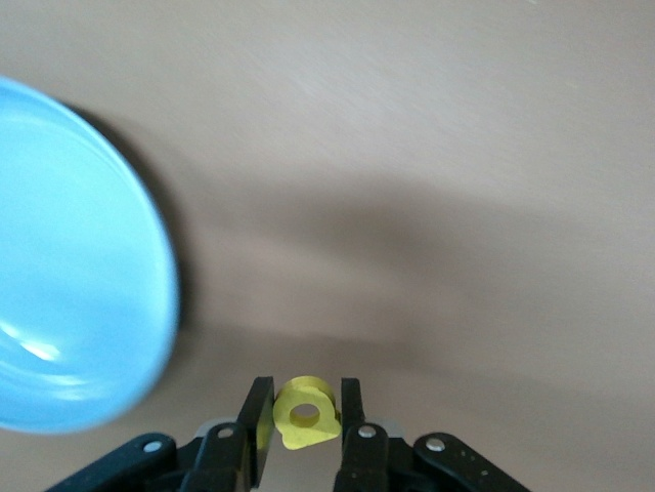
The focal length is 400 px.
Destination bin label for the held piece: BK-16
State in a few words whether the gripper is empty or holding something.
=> Holding something
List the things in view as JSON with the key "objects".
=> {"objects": ["blue round dish", "yellow piece with a round hole", "black gripper jaws", "plain light grey-beige surface"]}
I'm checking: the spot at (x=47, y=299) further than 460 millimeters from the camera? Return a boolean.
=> False
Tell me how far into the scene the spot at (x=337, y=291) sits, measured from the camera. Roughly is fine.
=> 223 millimeters.
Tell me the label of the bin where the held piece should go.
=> The held piece should go in the bin labelled BK-16.
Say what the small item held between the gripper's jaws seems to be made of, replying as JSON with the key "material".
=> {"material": "plastic or foam"}
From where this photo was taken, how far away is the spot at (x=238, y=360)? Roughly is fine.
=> 240 millimeters.
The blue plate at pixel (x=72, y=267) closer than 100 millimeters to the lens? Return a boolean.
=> False
